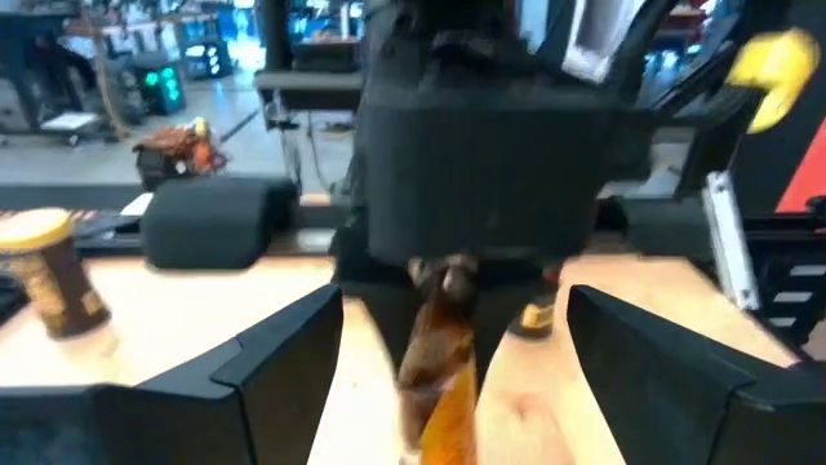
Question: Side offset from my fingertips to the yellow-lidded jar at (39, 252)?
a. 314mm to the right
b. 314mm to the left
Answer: b

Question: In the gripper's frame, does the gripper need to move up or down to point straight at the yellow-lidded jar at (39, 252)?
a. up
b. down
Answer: b

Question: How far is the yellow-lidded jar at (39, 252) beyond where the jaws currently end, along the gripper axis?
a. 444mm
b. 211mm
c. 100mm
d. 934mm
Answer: b

